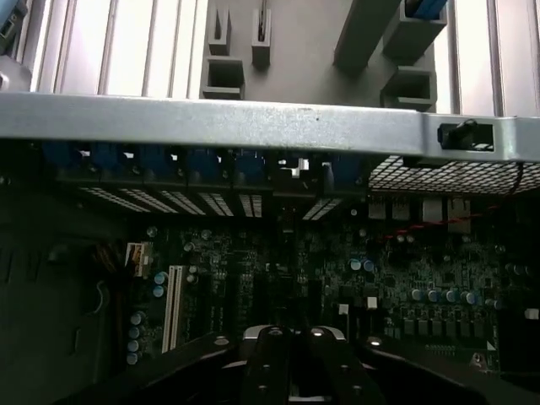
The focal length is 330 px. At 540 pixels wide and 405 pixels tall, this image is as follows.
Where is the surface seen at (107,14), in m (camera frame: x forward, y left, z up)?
(0.313, 0.154, 0.183)

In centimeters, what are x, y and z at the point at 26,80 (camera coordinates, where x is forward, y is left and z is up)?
(15.5, 11.5, 6.0)

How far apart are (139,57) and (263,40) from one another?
0.389ft

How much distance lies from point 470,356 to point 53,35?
44.9 centimetres

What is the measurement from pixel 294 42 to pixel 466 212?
0.207 metres

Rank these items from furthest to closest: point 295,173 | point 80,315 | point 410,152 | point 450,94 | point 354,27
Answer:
1. point 450,94
2. point 354,27
3. point 80,315
4. point 295,173
5. point 410,152

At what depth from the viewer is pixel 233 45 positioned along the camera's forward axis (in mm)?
303

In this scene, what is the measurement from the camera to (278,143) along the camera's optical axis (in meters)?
0.112

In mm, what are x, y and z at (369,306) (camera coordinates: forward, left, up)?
(231, -70, -70)

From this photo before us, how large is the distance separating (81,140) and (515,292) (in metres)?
0.303

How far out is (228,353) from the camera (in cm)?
9.7

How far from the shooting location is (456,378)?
81 mm

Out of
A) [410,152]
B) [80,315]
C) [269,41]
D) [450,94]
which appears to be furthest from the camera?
[450,94]

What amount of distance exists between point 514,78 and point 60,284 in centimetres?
39.7

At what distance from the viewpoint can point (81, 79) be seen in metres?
0.300

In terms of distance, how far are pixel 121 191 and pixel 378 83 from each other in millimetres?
241

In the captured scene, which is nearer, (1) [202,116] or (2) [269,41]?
(1) [202,116]

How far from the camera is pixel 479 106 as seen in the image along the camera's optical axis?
0.987 feet

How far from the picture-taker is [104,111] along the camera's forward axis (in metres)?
0.112

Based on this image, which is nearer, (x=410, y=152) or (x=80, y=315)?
(x=410, y=152)

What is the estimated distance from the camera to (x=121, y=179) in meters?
0.152

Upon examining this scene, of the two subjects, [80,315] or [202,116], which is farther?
[80,315]

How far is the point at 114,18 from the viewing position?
1.028 ft
